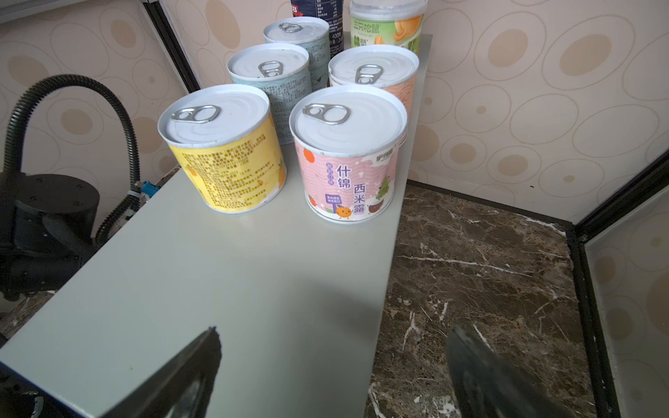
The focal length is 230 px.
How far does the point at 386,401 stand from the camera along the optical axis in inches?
15.09

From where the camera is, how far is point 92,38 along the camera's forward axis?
57.3 cm

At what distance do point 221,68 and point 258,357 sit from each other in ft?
2.734

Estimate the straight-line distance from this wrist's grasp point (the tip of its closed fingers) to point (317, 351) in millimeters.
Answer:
37

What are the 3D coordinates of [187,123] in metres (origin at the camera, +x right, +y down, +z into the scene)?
(-0.100, -0.054, 0.158)

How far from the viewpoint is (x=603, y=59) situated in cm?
37.8

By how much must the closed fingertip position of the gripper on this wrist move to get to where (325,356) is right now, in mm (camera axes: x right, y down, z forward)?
(-4, 22, 28)

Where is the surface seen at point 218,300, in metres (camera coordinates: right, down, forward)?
(-0.072, 0.053, 0.144)

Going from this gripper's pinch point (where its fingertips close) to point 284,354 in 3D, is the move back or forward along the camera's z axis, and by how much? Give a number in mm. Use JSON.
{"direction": "forward", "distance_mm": 30}

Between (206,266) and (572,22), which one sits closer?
(206,266)

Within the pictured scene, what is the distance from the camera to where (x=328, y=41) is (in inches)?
10.24

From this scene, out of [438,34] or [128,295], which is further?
[438,34]

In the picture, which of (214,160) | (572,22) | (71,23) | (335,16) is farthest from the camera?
(71,23)

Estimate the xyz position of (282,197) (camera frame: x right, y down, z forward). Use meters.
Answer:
(-0.044, -0.008, 0.194)

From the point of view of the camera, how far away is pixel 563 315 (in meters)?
0.444

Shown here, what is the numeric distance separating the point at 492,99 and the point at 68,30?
0.953 m

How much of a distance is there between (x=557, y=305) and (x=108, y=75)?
3.814 feet

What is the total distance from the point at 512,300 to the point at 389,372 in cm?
28.2

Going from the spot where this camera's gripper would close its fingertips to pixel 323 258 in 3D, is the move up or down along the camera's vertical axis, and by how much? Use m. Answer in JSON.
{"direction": "up", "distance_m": 0.019}

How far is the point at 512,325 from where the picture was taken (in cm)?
43.8

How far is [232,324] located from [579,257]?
77.6 cm

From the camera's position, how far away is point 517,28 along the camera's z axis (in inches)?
15.59

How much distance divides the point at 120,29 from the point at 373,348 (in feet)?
3.012

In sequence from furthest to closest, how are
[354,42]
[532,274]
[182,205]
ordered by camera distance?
[532,274]
[354,42]
[182,205]

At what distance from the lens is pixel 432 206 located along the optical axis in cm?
61.8

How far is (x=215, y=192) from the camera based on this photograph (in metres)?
0.172
